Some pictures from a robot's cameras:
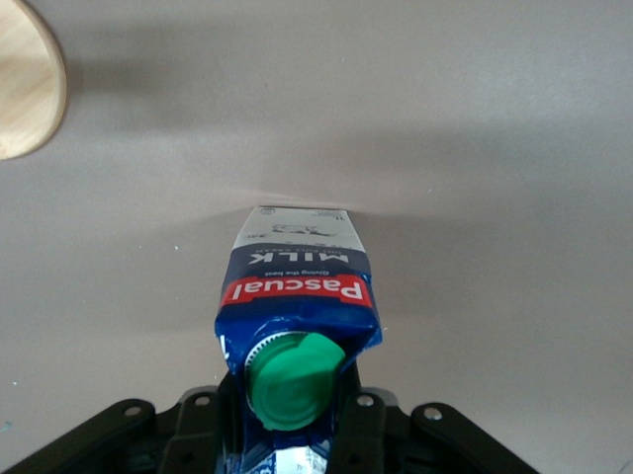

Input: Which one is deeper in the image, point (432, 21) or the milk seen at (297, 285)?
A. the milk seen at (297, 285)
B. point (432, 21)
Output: B.
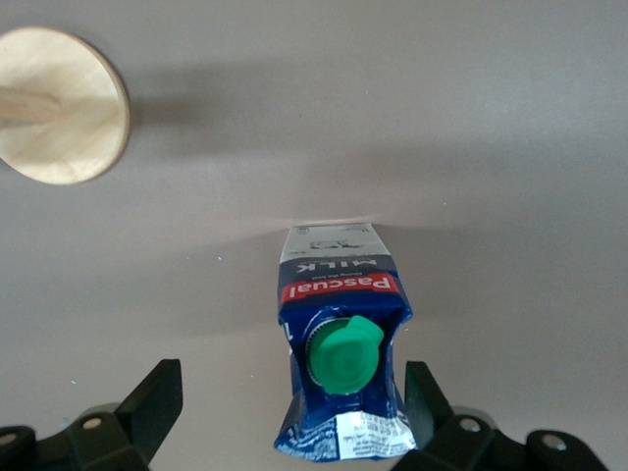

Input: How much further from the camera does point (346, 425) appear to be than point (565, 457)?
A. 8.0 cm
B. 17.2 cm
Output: A.
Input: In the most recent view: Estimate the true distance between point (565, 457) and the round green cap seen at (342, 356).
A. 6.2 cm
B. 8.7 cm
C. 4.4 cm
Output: B.
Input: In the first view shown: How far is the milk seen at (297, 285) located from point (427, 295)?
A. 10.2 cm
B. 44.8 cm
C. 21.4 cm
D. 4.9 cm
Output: C.
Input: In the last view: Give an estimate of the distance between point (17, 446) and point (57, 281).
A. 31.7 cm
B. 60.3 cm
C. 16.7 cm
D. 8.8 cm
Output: A.
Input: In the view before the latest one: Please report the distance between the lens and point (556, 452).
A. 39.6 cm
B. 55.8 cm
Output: A.
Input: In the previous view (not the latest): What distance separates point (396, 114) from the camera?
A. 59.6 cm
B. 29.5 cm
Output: B.
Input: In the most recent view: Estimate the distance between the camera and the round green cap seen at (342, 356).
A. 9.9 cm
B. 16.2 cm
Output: B.
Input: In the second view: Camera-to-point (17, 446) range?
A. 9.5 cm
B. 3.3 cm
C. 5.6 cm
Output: A.
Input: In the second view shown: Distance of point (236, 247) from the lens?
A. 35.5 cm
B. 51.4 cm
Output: A.
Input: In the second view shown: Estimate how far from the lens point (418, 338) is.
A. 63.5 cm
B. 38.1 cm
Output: B.
